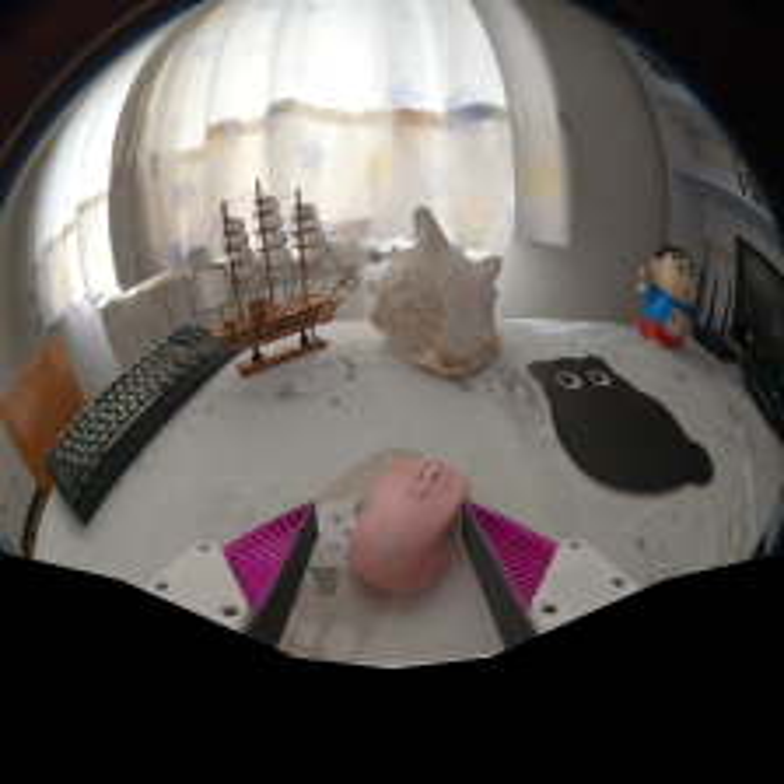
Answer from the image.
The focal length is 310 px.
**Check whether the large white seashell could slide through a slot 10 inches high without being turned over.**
yes

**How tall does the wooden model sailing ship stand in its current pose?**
8.1 inches

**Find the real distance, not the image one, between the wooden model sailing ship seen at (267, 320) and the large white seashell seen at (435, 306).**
8.1 inches

